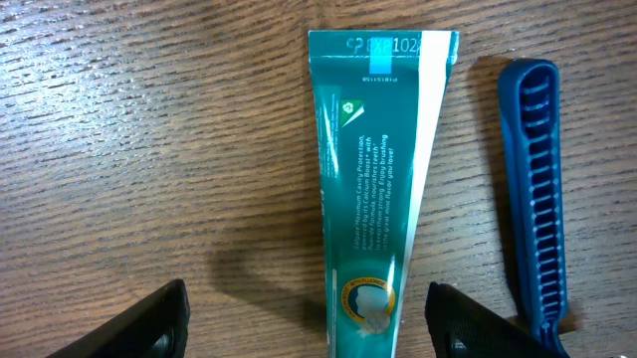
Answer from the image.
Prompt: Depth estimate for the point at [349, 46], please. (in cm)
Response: 6.8 centimeters.

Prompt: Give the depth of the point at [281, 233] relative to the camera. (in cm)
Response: I'd estimate 9.9 centimeters.

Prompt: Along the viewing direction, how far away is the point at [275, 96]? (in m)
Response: Somewhere near 0.083 meters.

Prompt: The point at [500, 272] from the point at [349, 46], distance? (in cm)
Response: Looks like 8.9 centimeters.

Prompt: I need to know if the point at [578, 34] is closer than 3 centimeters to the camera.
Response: No.

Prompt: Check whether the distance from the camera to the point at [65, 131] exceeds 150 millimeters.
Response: No.

